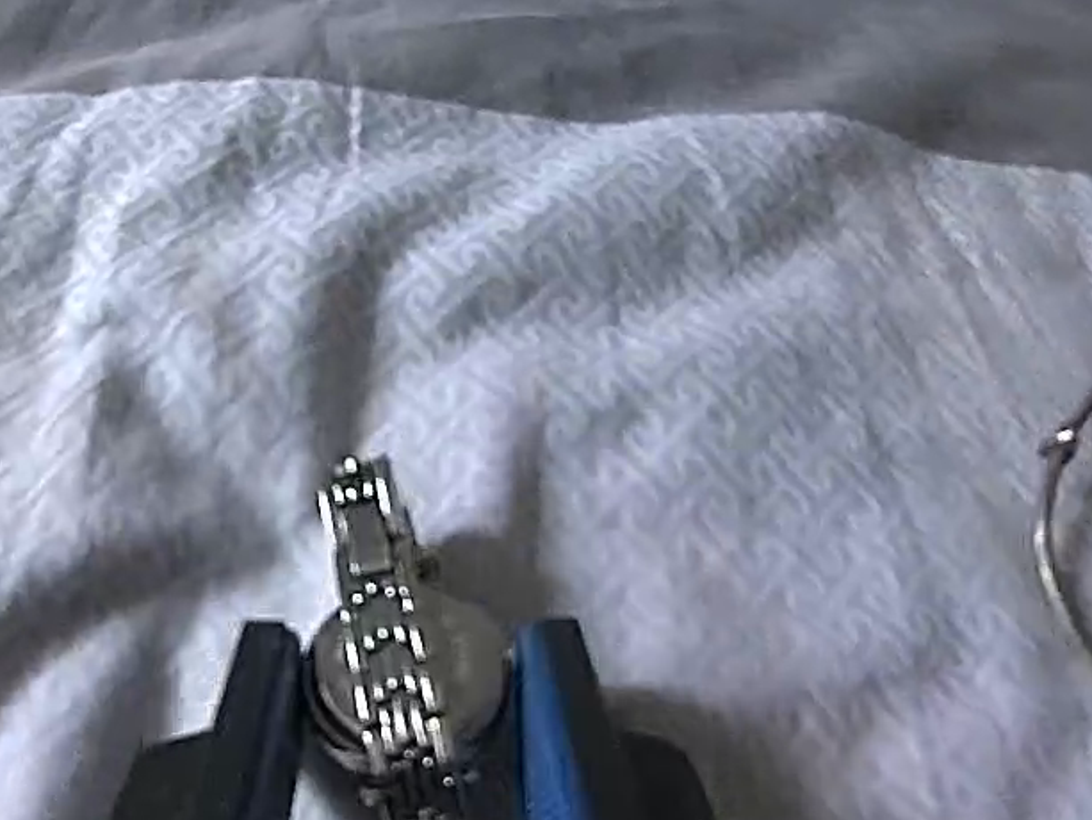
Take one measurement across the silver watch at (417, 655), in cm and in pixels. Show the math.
True size ≈ 2.0 cm
Edge pixels: (310, 655), (505, 655)
Size in pixels = 505 - 310 = 195 px
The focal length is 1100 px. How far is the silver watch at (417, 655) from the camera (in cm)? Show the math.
Depth = focal length × true size / size in pixels = 1100 × 2.0 / 195 = 11.3 cm
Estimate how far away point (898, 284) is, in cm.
18.3
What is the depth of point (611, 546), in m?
0.15
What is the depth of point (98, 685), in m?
0.13
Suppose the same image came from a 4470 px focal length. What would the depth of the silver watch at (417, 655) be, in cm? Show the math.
Depth = focal length × true size / size in pixels = 4470 × 2.0 / 195 = 45.8 cm
